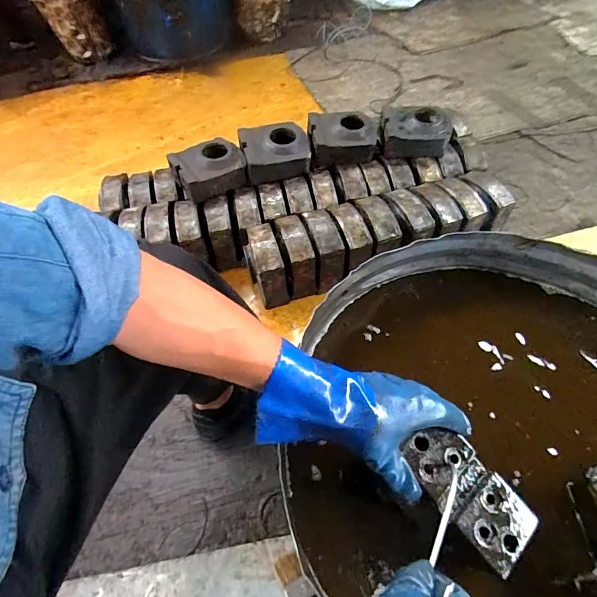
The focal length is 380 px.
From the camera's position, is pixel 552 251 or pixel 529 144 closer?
pixel 552 251

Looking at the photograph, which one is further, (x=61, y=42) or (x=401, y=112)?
(x=61, y=42)

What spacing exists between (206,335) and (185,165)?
83.3 cm

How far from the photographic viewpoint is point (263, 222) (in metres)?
1.015

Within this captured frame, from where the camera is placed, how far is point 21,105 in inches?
71.72

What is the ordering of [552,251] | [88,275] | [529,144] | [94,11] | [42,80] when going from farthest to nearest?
[42,80], [94,11], [529,144], [552,251], [88,275]

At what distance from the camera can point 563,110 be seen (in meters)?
1.588

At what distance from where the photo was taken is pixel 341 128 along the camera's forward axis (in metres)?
1.070

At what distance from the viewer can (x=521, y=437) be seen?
1.678ft

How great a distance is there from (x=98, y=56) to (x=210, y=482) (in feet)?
7.788

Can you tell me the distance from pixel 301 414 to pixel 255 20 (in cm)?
232.9

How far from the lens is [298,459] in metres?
0.503

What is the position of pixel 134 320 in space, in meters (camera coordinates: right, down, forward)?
(-0.142, 0.018, 0.327)

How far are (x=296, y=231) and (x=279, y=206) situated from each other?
11.4 centimetres

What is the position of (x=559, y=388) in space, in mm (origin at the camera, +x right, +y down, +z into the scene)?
(371, 127, 547)

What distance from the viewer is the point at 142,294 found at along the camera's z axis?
32.1 cm

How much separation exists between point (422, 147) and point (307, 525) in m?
1.011

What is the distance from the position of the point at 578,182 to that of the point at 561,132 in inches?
12.67

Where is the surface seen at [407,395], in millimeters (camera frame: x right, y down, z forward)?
(117, 104, 412)

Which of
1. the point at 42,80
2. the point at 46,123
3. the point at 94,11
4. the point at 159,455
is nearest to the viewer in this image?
the point at 159,455

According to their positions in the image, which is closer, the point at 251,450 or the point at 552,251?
the point at 552,251

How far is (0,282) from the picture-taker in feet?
0.763

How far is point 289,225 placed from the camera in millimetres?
976
